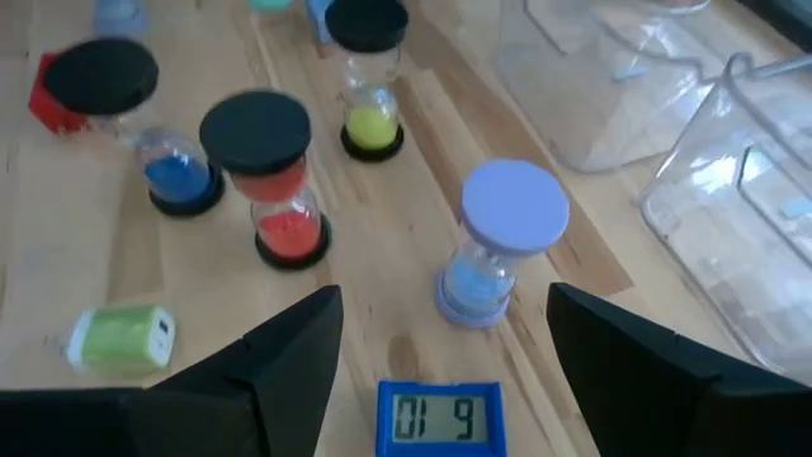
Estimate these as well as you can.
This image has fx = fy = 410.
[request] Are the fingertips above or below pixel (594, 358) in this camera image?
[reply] above
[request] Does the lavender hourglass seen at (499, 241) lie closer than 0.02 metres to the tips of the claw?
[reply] no
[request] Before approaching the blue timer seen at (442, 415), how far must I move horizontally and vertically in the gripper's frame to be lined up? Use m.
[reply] right 0.003, down 0.102
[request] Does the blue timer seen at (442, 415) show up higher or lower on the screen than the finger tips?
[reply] lower
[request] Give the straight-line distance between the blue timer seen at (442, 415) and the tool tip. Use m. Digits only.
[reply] 0.119
